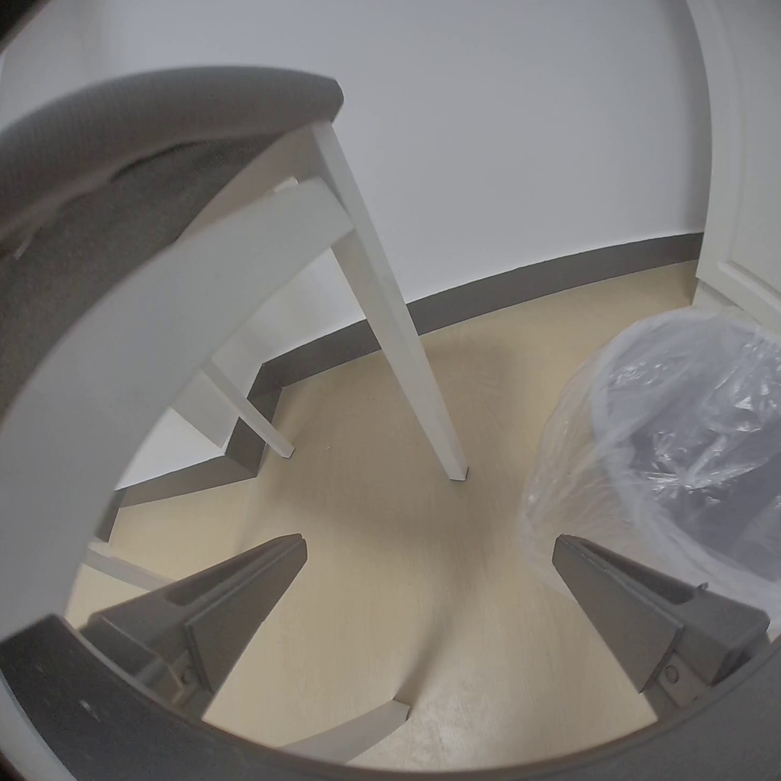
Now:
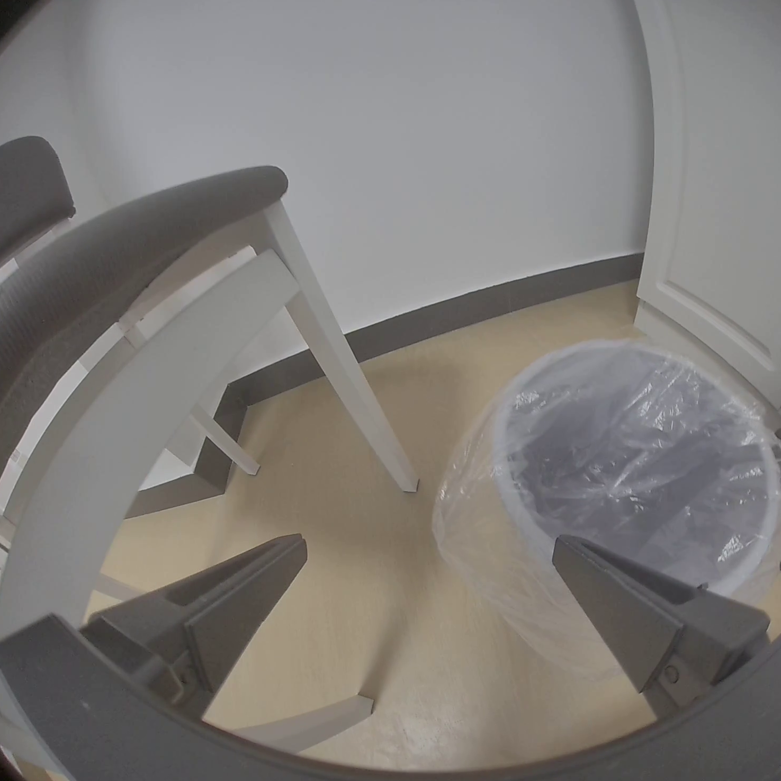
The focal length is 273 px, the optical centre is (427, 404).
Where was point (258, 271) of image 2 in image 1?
[301, 198]
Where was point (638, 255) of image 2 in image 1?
[697, 235]
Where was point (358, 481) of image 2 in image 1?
[401, 466]
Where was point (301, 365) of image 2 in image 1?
[340, 343]
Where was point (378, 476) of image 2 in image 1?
[423, 462]
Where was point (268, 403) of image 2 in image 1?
[304, 383]
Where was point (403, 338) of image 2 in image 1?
[448, 315]
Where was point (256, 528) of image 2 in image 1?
[288, 513]
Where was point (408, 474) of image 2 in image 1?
[458, 460]
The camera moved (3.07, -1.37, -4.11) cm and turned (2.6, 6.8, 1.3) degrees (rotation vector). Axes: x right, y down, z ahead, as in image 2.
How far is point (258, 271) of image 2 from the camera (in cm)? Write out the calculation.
In image 1: (301, 198)
Lens distortion: too large to triangulate
Estimated depth ≈ 14.9 cm
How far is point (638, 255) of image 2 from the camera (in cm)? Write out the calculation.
In image 1: (697, 235)
Lens distortion: too large to triangulate
Estimated depth ≈ 66.5 cm
